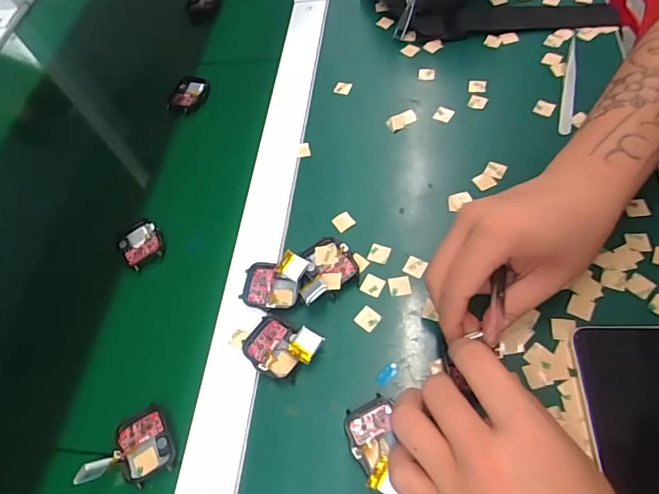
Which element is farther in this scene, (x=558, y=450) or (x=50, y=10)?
(x=50, y=10)

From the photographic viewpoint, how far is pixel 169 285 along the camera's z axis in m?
0.380

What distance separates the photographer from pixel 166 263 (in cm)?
39.1

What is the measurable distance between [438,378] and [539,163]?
0.225 metres

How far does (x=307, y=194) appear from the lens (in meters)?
0.404

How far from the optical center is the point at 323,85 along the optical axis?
0.474 m

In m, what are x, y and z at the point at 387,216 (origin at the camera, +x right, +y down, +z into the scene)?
(0.048, -0.025, 0.385)

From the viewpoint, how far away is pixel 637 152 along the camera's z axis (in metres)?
0.297

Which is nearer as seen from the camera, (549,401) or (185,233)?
(549,401)

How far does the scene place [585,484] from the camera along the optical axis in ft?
0.697

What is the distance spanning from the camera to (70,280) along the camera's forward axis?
1.026 m

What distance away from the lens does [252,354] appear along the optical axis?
12.95 inches

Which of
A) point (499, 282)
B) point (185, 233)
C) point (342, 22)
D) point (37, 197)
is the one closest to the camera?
point (499, 282)

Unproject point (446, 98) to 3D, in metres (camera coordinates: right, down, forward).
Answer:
(0.112, -0.143, 0.444)

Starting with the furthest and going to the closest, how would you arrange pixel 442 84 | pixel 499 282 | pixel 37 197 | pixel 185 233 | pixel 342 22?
pixel 37 197
pixel 342 22
pixel 442 84
pixel 185 233
pixel 499 282

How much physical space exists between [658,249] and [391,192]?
0.667ft

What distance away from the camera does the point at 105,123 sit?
2.814 feet

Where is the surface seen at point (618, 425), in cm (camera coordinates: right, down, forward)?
(28.9, 17.9, 46.2)

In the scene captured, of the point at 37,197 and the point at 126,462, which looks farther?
the point at 37,197

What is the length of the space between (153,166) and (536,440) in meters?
0.907

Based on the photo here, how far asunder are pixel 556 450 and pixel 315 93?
379 millimetres

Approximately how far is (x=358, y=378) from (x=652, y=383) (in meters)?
0.355

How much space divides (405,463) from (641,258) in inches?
9.25
